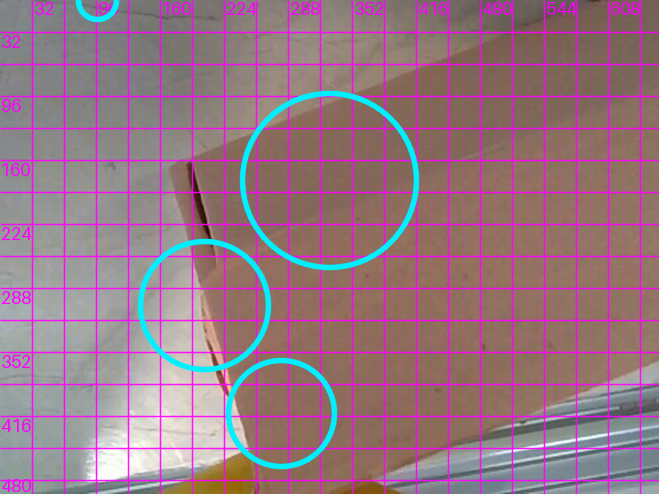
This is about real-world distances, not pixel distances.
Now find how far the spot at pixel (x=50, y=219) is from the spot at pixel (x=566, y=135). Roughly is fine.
~17 cm

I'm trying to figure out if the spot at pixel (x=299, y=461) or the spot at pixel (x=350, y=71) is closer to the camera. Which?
The spot at pixel (x=299, y=461)

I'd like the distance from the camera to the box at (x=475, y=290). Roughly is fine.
~10 cm

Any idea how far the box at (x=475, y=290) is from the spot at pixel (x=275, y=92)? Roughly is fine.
~12 cm

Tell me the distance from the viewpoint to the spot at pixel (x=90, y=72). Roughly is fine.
~18 cm

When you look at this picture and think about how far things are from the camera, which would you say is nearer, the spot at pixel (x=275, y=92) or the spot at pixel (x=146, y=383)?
The spot at pixel (x=275, y=92)

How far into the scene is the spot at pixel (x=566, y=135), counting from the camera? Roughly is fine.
~11 cm

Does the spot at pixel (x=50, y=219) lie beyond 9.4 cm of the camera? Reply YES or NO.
YES

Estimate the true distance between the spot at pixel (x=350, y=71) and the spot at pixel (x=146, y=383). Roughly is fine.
~16 cm

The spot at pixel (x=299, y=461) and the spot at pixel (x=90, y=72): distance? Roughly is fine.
~15 cm

